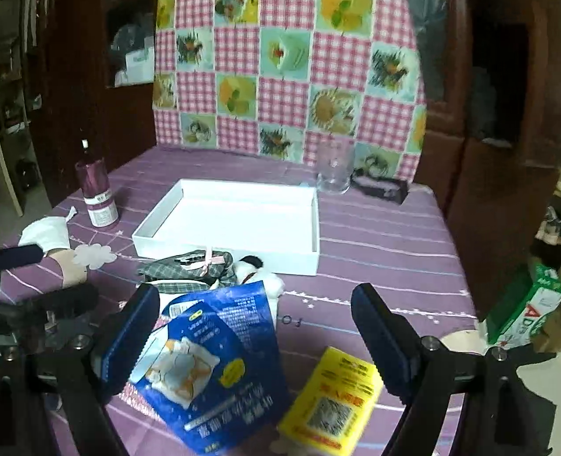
The pink gingham patchwork cover at (288, 47) and the spot at (220, 325) sit about 56 centimeters from each other.
The distance from the camera to the pink gingham patchwork cover at (288, 47) is 50 centimeters.
The camera sees the round table at (389, 241) at a depth of 44 centimeters.
From the viewpoint of this photo, the spot at (153, 424) is 18 centimeters away.
The spot at (220, 325) has a depth from the camera of 21 centimeters.
The camera is separated from the spot at (90, 151) by 36 centimeters.
